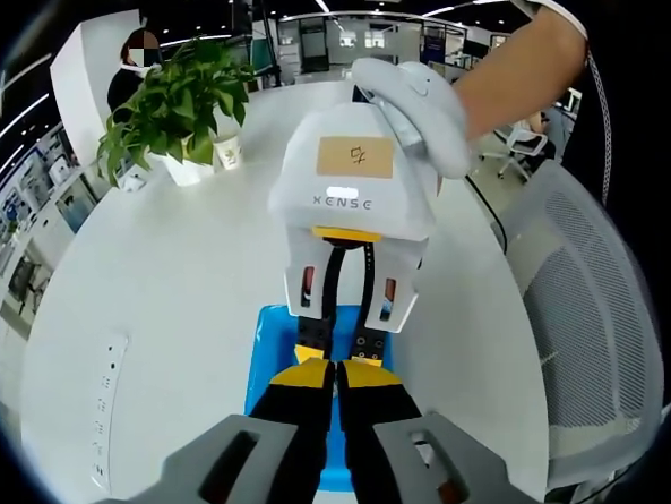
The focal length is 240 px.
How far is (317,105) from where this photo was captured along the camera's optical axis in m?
0.83

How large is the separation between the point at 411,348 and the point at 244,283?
0.22m

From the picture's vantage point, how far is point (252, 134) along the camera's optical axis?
2.198 ft

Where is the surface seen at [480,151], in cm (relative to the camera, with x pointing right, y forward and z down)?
(149.0, 197.5, -103.5)

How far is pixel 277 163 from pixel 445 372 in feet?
1.67

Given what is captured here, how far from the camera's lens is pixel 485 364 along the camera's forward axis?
0.21 m

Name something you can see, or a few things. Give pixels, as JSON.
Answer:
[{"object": "mesh chair", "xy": [590, 321]}]

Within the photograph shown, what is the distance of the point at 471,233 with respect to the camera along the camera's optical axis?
336mm

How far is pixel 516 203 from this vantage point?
11.84 inches

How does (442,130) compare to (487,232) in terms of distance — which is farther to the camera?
(487,232)

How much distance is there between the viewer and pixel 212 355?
0.24 metres

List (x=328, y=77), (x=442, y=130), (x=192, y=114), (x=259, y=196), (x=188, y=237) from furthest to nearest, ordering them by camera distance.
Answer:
(x=328, y=77) → (x=259, y=196) → (x=188, y=237) → (x=192, y=114) → (x=442, y=130)

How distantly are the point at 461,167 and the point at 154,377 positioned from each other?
364 millimetres

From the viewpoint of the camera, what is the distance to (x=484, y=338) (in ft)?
0.75

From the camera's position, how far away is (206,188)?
473 millimetres

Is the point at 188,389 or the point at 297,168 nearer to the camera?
the point at 297,168

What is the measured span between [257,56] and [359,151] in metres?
1.64

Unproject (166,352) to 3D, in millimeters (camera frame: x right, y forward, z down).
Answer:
(-220, 234, 131)
